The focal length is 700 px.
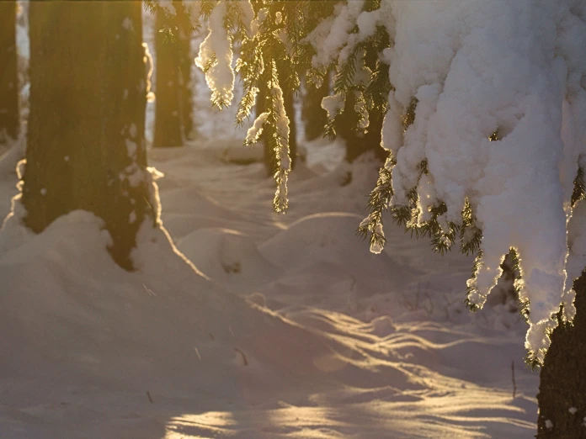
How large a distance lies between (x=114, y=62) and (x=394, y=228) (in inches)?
297

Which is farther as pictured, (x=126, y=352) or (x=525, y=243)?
(x=126, y=352)

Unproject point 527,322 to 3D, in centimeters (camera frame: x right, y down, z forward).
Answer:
(93, 41, 279)

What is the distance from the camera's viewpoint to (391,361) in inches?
250

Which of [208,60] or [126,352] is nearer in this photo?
[208,60]

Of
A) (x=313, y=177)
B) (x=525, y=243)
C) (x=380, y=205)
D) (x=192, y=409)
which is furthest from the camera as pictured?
(x=313, y=177)

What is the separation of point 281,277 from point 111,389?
15.6ft

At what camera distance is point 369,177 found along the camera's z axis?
541 inches

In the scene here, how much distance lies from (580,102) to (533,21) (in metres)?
0.40

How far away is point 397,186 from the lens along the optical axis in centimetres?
307

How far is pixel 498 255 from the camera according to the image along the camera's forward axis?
8.67 ft

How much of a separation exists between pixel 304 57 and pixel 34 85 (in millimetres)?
3324

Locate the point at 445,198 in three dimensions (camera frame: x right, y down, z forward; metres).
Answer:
(0.62, -0.09, 2.86)

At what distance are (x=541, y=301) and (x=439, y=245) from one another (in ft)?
1.69

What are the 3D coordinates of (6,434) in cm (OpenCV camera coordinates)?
(-132, 99, 324)

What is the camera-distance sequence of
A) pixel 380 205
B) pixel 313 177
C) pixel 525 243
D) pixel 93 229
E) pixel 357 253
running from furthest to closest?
1. pixel 313 177
2. pixel 357 253
3. pixel 93 229
4. pixel 380 205
5. pixel 525 243

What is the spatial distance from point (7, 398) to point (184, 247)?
4.98 meters

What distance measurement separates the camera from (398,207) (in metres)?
3.10

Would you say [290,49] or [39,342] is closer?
[290,49]

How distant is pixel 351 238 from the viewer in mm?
9880

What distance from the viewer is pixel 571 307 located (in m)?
3.12

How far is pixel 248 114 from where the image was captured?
3473 millimetres

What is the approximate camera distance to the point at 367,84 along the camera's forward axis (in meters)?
3.43
